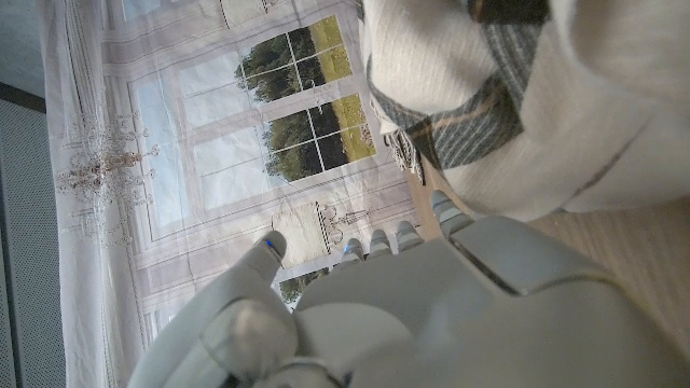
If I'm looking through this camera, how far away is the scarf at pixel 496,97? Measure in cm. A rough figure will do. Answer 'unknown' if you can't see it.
13 centimetres
